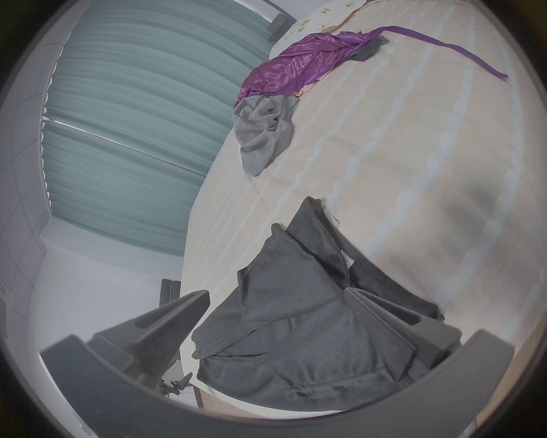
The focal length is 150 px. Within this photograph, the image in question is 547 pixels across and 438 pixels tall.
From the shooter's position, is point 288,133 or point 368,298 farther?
point 288,133

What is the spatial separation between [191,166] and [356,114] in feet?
5.419

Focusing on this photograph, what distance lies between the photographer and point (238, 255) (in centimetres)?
32.0

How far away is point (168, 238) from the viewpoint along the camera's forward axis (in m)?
1.923

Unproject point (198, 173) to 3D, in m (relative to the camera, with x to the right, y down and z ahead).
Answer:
(-0.828, -0.513, 1.490)

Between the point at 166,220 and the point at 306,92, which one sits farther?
the point at 166,220

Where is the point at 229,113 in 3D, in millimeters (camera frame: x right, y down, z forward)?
(-415, -1003, 1189)

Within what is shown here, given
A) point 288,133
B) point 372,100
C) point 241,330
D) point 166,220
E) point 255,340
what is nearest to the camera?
point 372,100

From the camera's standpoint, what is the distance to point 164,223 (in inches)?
68.51

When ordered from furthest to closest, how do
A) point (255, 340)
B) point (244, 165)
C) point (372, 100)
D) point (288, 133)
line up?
1. point (244, 165)
2. point (288, 133)
3. point (255, 340)
4. point (372, 100)

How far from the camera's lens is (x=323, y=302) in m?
0.130

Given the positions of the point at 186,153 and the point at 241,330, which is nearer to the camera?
the point at 241,330

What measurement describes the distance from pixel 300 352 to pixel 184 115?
1.693 m

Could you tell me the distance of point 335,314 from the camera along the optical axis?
0.119m

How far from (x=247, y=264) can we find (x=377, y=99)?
0.352 metres

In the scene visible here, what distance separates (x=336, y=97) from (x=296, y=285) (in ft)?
1.049

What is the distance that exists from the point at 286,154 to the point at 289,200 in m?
0.109

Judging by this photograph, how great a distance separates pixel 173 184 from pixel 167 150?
38.7cm

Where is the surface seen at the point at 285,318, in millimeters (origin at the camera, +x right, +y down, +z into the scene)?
(15, 122, 162)

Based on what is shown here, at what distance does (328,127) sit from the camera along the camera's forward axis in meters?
0.211

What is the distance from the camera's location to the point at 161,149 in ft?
3.895

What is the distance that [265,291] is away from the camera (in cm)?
20.6

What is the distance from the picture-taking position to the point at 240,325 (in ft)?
0.739
